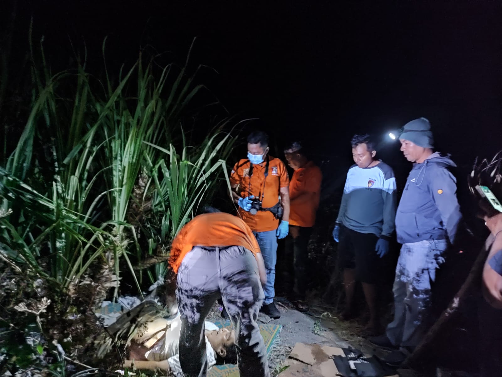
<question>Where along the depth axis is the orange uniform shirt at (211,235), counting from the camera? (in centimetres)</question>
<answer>About 236.6 centimetres.</answer>
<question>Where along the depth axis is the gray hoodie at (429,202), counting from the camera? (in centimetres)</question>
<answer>About 255.3 centimetres.</answer>
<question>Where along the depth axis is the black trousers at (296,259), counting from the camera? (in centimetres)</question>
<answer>About 323.7 centimetres.</answer>
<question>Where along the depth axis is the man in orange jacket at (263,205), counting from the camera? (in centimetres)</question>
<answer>About 288.0 centimetres.</answer>
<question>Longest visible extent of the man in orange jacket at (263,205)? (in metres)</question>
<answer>About 1.527 metres.</answer>
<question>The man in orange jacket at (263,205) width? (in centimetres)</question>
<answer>About 41.4 centimetres.</answer>
